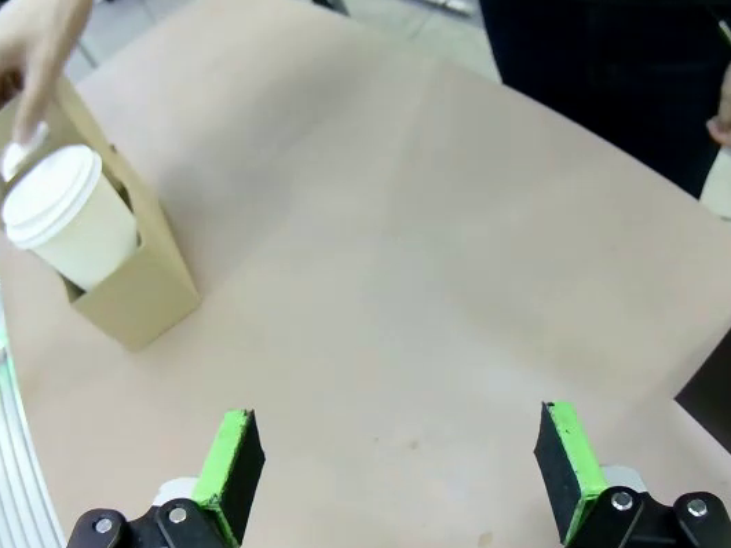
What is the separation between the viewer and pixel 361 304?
391mm

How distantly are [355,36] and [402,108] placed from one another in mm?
179

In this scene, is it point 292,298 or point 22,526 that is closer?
point 292,298

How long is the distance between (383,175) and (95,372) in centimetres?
33.2

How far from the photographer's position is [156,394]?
1.301ft

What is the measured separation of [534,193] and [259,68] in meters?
0.41

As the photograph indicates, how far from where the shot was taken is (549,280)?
361 millimetres

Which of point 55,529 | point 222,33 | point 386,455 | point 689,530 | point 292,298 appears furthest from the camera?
point 222,33

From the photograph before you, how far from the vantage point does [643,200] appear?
0.37 m

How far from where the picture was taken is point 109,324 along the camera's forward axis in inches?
15.33

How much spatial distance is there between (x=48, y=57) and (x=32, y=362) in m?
0.34

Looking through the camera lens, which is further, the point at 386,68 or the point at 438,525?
the point at 386,68

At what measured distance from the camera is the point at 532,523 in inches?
10.79

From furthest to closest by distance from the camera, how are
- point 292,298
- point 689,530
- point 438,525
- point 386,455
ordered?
1. point 292,298
2. point 386,455
3. point 438,525
4. point 689,530

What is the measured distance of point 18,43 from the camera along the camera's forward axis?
0.27 metres

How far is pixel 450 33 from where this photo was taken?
203.4cm

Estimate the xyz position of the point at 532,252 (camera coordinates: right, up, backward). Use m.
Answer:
(0.130, 0.017, -0.376)

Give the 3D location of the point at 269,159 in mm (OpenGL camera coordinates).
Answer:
(-102, 122, -515)

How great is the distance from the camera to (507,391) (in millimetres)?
325

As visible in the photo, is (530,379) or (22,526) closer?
(530,379)

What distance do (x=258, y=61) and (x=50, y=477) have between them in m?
0.56

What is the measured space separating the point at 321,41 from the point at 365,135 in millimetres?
218

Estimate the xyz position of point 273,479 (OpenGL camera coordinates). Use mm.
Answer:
(-66, -146, -333)
